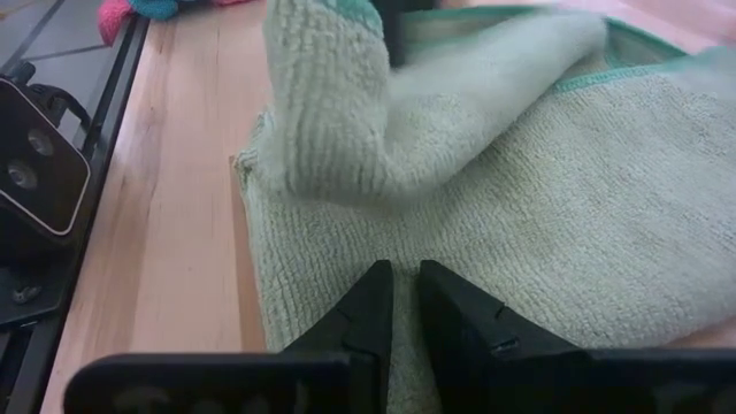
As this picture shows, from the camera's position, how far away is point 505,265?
4.38 inches

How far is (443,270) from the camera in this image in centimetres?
9.6

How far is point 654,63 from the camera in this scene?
0.17 meters

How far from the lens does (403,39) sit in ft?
0.66

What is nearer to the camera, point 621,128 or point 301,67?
point 301,67

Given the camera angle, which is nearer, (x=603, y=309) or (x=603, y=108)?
(x=603, y=309)

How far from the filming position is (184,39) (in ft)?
0.83

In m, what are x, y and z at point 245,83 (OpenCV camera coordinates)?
(-0.069, -0.070, 0.206)

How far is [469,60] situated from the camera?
6.08 inches

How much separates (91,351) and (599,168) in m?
0.17

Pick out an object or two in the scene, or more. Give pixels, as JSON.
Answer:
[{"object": "pink towel", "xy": [109, 15]}]

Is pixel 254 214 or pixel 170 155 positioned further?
pixel 170 155

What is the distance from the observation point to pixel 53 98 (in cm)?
16.1

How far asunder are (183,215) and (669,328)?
15.7cm

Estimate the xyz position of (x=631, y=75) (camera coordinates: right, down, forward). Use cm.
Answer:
(11.2, -5.8, 15.9)

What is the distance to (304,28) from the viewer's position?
0.298 ft

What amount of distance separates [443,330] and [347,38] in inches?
2.94

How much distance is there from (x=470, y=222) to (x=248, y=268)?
7.4cm
